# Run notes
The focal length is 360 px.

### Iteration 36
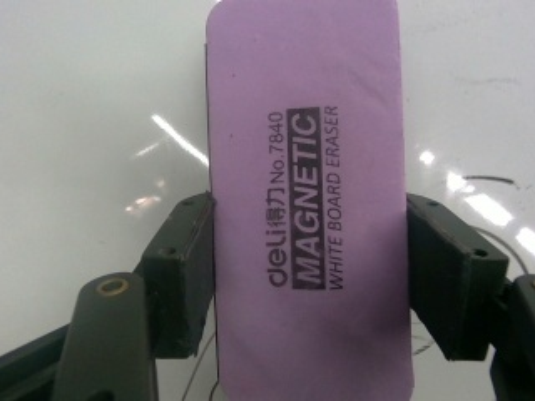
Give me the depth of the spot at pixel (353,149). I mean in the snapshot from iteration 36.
8.2 centimetres, roughly.

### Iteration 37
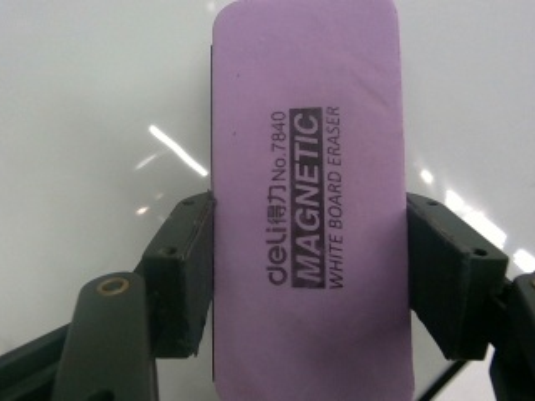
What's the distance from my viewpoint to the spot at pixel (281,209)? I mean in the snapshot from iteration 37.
Depth: 8.5 centimetres.
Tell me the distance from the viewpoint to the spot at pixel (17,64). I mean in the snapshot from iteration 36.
Around 13.6 centimetres.
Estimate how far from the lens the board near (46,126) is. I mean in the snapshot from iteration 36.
Looks like 13.6 centimetres.
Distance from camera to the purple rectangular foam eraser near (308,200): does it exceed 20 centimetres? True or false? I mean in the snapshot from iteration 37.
false
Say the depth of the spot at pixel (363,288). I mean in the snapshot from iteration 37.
Roughly 8.3 centimetres from the viewpoint.
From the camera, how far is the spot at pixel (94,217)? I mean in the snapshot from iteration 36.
Maybe 13.6 centimetres.
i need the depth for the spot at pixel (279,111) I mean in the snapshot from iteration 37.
The spot at pixel (279,111) sits about 8.8 centimetres away.
